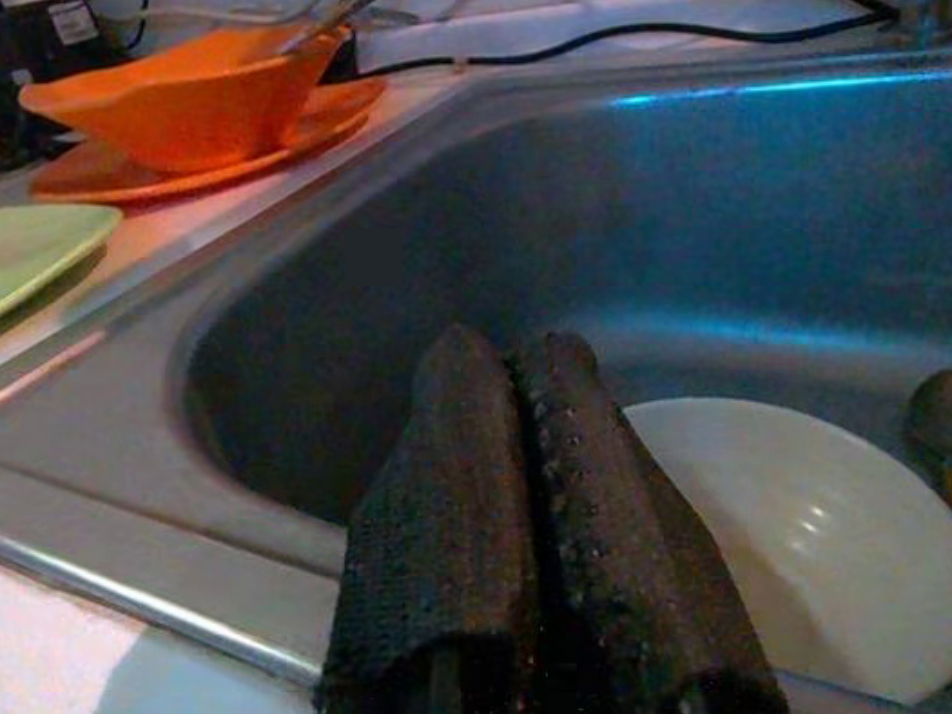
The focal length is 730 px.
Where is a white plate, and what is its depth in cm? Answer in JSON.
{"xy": [816, 533], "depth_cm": 29.7}
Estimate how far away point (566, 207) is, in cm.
41.5
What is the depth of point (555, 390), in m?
0.08
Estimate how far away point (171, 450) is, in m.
0.18
